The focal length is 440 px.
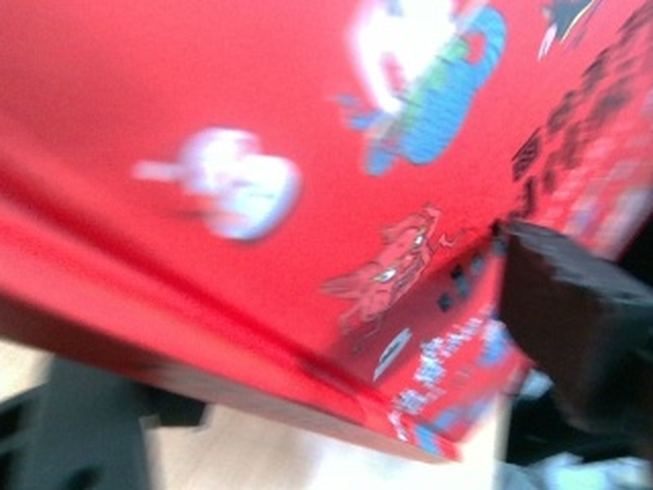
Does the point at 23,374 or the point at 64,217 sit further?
the point at 23,374

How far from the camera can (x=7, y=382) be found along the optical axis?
0.18 m

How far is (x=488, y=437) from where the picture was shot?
339mm

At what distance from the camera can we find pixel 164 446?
202mm

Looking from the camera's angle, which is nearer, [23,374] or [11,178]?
[11,178]

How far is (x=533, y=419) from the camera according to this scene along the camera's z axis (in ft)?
1.39

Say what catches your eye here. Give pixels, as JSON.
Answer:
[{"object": "cover", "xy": [198, 123]}]

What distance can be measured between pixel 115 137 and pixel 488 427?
14.31 inches

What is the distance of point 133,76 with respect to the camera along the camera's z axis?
52 millimetres

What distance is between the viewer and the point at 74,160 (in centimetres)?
5.2

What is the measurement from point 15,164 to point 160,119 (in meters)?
0.02

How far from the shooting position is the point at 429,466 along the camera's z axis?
0.940 feet

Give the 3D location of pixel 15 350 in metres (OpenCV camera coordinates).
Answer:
(-0.133, 0.045, 0.188)

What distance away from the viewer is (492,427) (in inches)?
13.71

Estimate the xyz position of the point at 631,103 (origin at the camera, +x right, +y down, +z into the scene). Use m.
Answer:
(0.085, -0.040, 0.122)
